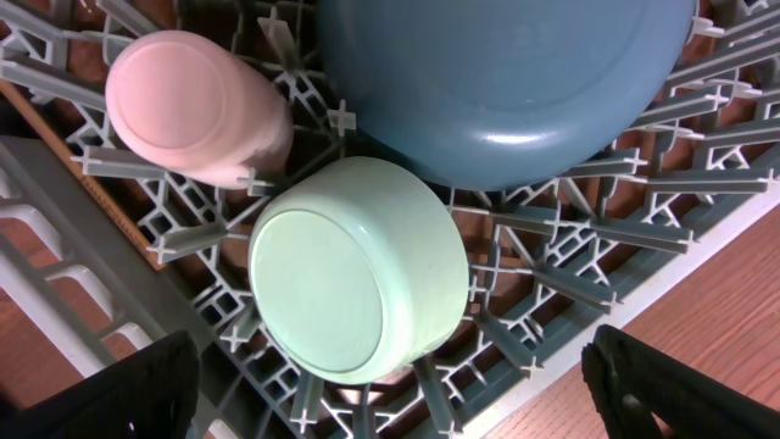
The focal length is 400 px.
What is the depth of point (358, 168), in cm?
18.9
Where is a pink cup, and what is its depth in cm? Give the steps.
Position in the image: (195, 104)
Endpoints: (173, 170), (225, 50)
Apparent span = sqrt((225 - 173)**2 + (170 - 50)**2) = 131 px
Actual span ~ 5.6 cm
Depth = focal length * actual span / apparent span = 400 * 5.6 / 131 = 17.1 cm
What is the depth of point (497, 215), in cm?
26.4
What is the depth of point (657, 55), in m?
0.190
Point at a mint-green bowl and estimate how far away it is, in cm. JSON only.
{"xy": [360, 281], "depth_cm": 17.1}
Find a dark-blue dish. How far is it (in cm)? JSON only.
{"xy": [499, 73], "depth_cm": 18.5}
